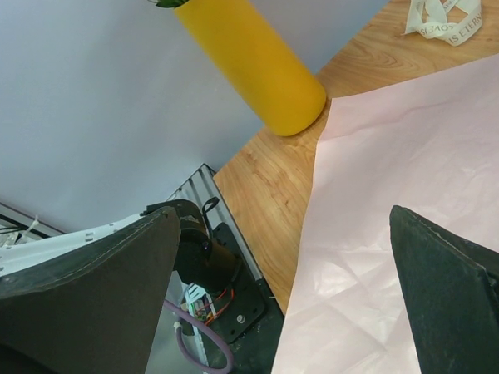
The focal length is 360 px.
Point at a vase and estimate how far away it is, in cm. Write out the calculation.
Pixel: (279, 89)
Opposite edges: (228, 79), (278, 36)
Size in pixels = sqrt((278 - 228)^2 + (79 - 36)^2) = 66 px
Physical size ≈ 10.2 cm
Depth = focal length * physical size / size in pixels = 360 * 10.2 / 66 = 55.6 cm
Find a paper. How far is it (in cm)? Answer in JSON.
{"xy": [492, 145], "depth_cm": 39.3}
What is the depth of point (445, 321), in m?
0.10
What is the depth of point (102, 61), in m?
0.61
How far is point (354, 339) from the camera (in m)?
0.36
